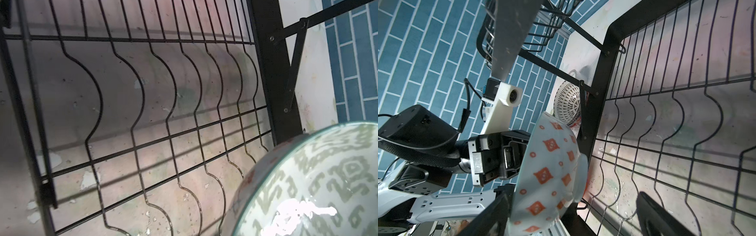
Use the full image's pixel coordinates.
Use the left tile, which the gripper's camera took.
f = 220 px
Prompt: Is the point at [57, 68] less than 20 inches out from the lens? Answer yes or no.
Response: yes

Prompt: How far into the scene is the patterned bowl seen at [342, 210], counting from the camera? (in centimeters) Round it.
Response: approximately 13 centimeters

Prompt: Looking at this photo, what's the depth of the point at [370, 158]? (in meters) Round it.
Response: approximately 0.10 meters

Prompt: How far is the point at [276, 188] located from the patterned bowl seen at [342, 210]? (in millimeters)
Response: approximately 46 millimeters

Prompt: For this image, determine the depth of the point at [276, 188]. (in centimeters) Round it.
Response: approximately 13 centimeters

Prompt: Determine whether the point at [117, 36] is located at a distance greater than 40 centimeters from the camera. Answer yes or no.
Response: no

